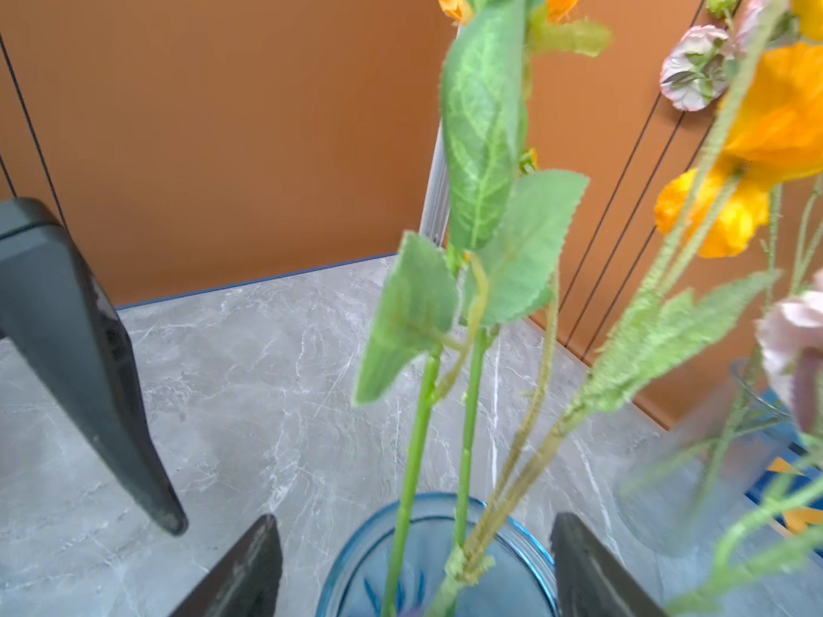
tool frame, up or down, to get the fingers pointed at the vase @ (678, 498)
down
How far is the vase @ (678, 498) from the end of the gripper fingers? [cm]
42.5
